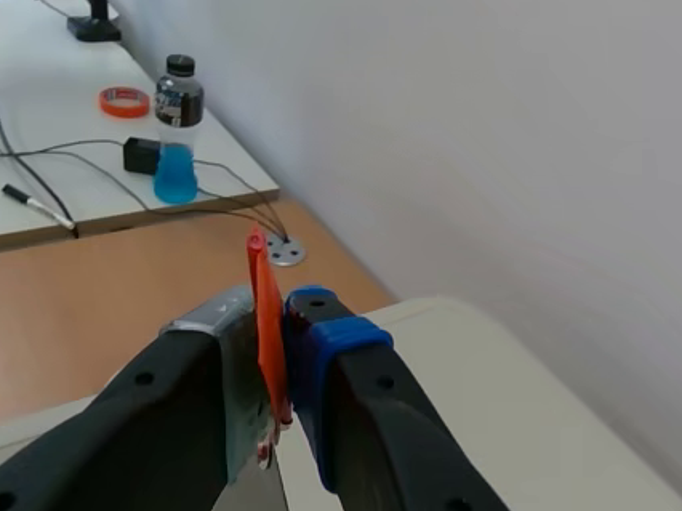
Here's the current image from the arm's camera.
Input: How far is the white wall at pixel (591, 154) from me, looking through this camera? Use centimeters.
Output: 62.5
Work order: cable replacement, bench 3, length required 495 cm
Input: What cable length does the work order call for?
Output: The work order calls for 495 cm of cable.
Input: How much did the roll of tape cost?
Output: The photo can't tell us.
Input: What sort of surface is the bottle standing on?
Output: A white tabletop
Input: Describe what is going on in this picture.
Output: A dark two-fingered gripper, with blue wrapping on one finger and grey on the other, is holding a thin orange-red object. Behind it is a white worktop with a roll of orange tape, a bottle with blue contents, a marker and some cables. A plain pale wall fills the right side.
